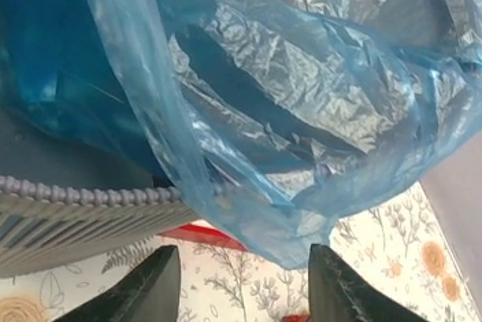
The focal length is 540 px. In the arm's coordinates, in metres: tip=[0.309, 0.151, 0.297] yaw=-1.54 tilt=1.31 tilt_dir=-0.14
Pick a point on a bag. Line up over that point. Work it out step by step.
Bag: at (277, 41)
Going straight down, the gripper lands at: (243, 257)
Gap right in the image ≈ -0.004 m
Gap up in the image ≈ 0.056 m
Image right, in the arm's axes = (cos(yaw), sin(yaw)) = (cos(-1.54), sin(-1.54)) = (0.031, -1.000)
Image up, in the arm's axes = (-sin(yaw), cos(yaw)) = (1.000, 0.031)
Move = gap right × image right + gap up × image up = -0.004 × (0.031, -1.000) + 0.056 × (1.000, 0.031) = (0.056, 0.006) m
Goal = tip + move = (0.309, 0.151) + (0.056, 0.006) = (0.365, 0.157) m
Length of the move = √(0.056² + 0.006²) = 0.056 m
Lined up before moving (within 0.02 m)? 0.056 ≥ 0.02, so no
